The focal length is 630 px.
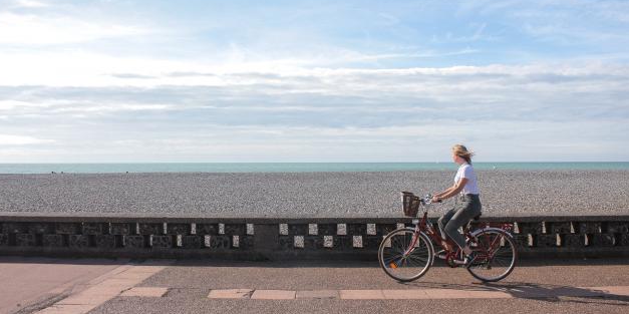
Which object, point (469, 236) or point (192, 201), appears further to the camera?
point (192, 201)

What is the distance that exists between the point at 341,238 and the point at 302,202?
67.6 feet

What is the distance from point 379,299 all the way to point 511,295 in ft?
4.75

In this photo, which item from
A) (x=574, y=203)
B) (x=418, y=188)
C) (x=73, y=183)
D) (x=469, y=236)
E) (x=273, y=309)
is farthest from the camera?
(x=73, y=183)

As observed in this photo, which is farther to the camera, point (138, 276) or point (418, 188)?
point (418, 188)

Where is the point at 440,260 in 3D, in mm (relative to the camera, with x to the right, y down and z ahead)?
(1716, 1403, 8523)

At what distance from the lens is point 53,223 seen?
922 centimetres

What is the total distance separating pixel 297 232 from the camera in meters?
8.85

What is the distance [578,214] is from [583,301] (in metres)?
2.55

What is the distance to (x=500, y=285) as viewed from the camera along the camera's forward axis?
7.36m

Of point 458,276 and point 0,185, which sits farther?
point 0,185

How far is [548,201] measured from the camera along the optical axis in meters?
29.6

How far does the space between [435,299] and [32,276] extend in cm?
498

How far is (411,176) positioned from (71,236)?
54.1m

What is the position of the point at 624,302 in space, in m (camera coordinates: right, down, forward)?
(3.18, 1.49, 6.44)

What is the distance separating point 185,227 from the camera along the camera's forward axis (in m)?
8.98

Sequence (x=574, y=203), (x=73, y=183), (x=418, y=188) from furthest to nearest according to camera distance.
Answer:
(x=73, y=183), (x=418, y=188), (x=574, y=203)

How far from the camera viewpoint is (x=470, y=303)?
6.51 metres

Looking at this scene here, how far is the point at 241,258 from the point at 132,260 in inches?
61.0

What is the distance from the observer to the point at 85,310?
629cm

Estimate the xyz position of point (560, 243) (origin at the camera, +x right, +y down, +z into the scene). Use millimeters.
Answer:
(3444, 1209, 8800)

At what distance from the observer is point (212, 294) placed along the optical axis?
6.94m

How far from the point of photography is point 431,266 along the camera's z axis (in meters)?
8.34
